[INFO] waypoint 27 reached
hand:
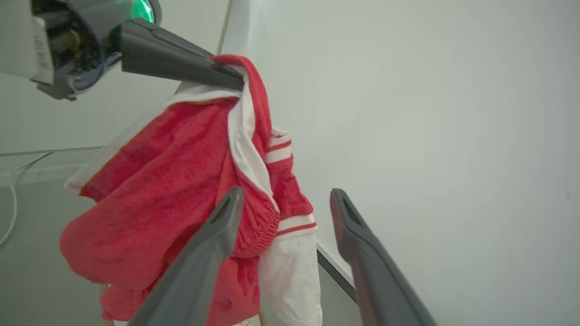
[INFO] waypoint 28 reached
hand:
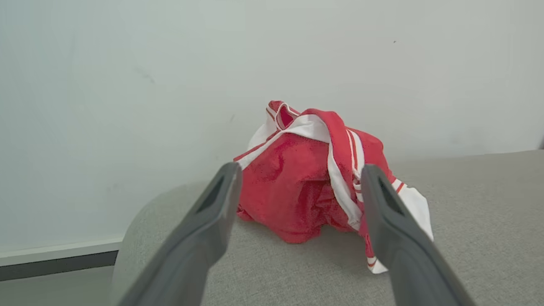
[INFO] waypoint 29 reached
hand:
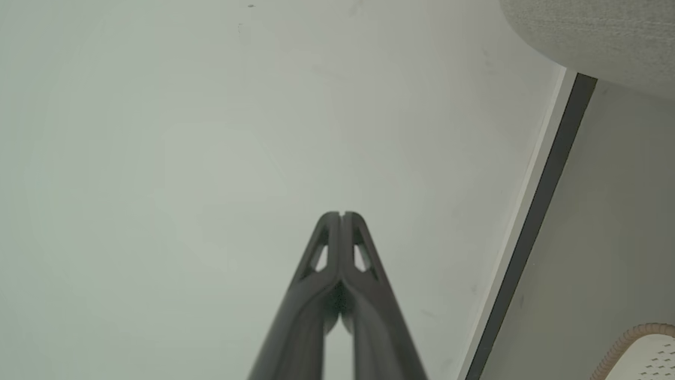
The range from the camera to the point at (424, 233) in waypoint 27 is 57.7 centimeters.
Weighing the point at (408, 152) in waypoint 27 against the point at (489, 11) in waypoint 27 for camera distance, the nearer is the point at (489, 11) in waypoint 27.
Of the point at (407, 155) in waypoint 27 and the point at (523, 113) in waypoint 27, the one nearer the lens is the point at (523, 113) in waypoint 27.
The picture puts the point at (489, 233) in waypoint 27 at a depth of 47.9 centimeters.
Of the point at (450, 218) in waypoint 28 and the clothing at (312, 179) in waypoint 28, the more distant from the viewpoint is the point at (450, 218) in waypoint 28.
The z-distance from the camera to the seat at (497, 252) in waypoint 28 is 27.8 centimeters.
